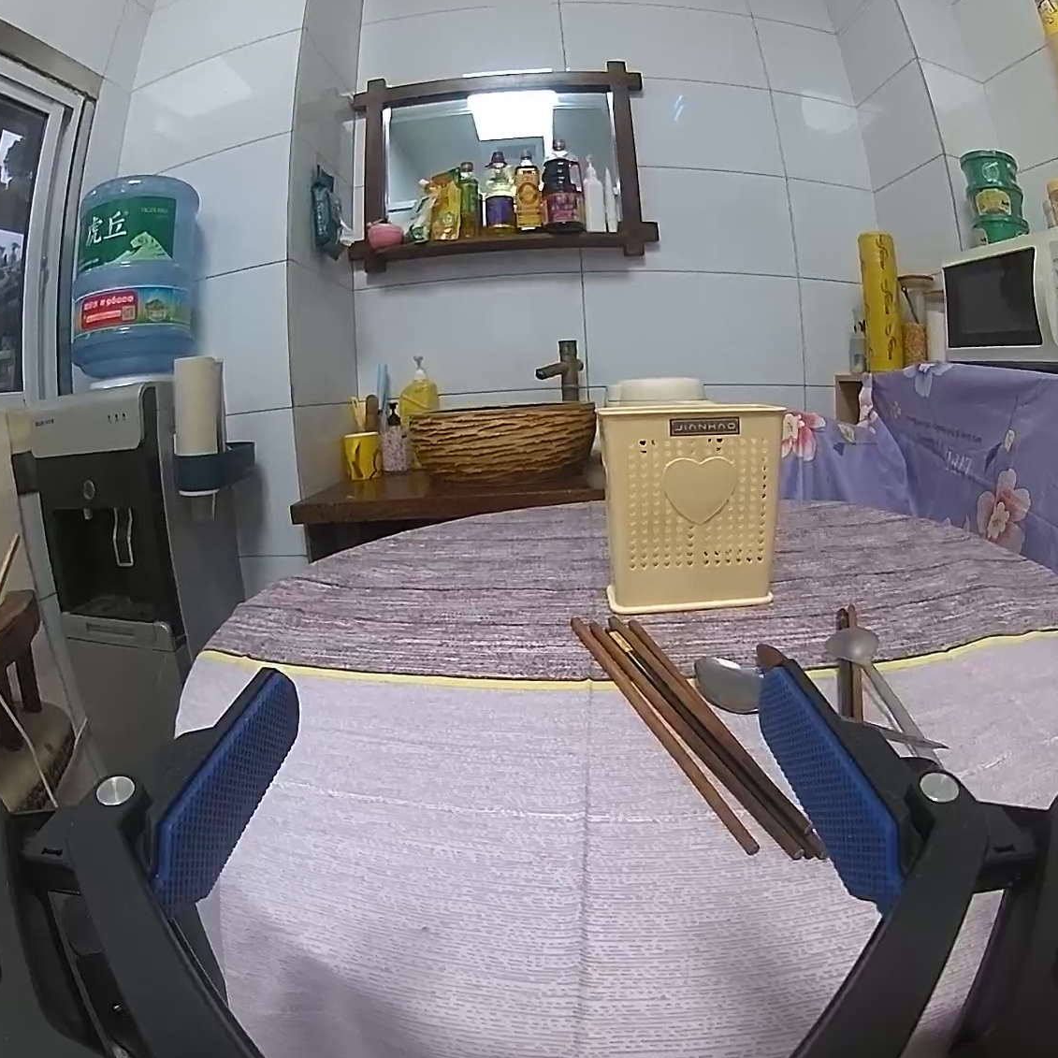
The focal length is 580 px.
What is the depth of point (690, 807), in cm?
21.3
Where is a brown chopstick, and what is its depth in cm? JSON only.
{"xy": [597, 644], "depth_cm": 37.1}
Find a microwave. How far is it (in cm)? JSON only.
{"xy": [992, 306], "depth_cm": 80.6}
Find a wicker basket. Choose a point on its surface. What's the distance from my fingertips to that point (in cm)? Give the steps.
Where the fingertips would meet: at (527, 655), depth ≈ 13.1 cm
Wicker basket: at (498, 441), depth ≈ 101.0 cm
Forward = object depth - fingertip depth = 101.0 - 13.1 = 87.9 cm
Right of the fingertips ≈ -5.4 cm
Down from the fingertips ≈ -14.9 cm
Straight-line distance = √(forward² + right² + down²) = √(87.9² + (-5.4)² + (-14.9)²) = 89.3 cm
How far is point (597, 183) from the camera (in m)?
1.236
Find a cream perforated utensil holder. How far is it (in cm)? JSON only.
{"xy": [690, 474], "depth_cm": 40.3}
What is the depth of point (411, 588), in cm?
51.4
